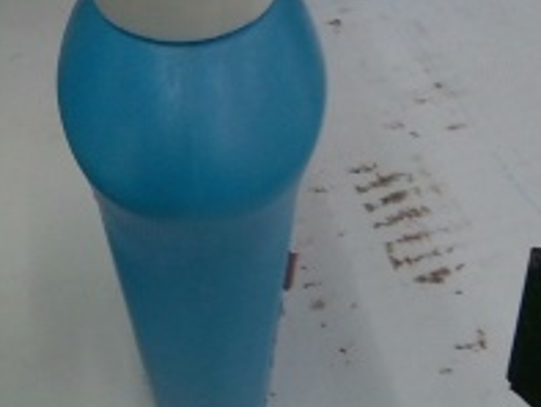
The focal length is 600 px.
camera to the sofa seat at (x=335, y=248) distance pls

I don't see the sofa seat anywhere in the frame.

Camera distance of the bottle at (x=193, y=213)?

4.2 in

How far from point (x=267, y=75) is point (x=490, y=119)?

10.3 in

